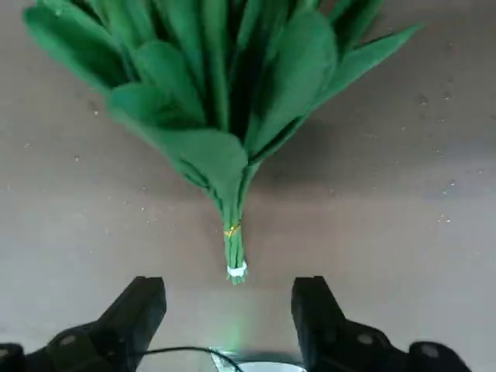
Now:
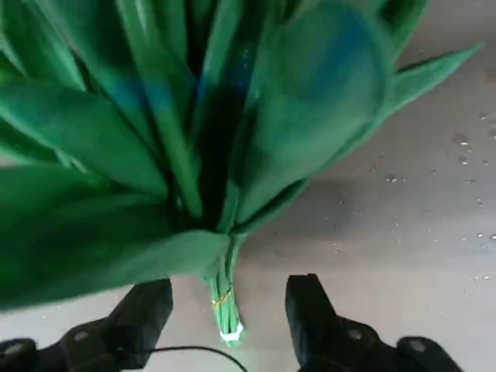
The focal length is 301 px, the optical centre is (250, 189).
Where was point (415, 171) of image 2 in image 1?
[386, 125]
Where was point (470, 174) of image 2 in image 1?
[429, 128]
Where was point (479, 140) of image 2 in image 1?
[434, 100]
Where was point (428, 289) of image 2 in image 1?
[400, 230]
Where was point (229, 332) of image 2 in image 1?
[235, 266]
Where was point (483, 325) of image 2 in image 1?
[446, 264]
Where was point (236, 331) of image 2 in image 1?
[242, 267]
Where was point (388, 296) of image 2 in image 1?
[368, 237]
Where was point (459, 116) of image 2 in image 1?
[417, 81]
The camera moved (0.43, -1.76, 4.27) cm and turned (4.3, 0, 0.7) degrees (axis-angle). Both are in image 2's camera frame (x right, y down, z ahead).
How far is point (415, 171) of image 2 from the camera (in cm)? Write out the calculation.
Same point in image 1: (386, 125)
Lens distortion: small
Without the rotation = (386, 125) rotated by (-4.3, 0, -0.7) degrees = (384, 147)
Disparity in x = 384 - 415 = -31 px
Pixels from centre = 384 - 250 = 134 px
Depth = (focal length · move right - pixels from centre · move ahead) / disparity = (301 · 0.43 - 134 · 4.27) / (-31) = (129.43 - 572.18) / (-31) = -442.75 / (-31) = 14.3 cm
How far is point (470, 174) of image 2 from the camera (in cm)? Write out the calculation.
Same point in image 1: (429, 128)
Lens distortion: small
Without the rotation = (429, 128) rotated by (-4.3, 0, -0.7) degrees = (426, 149)
Disparity in x = 426 - 470 = -44 px
Pixels from centre = 426 - 250 = 176 px
Depth = (focal length · move right - pixels from centre · move ahead) / disparity = (301 · 0.43 - 176 · 4.27) / (-44) = (129.43 - 751.52) / (-44) = -622.09 / (-44) = 14.1 cm
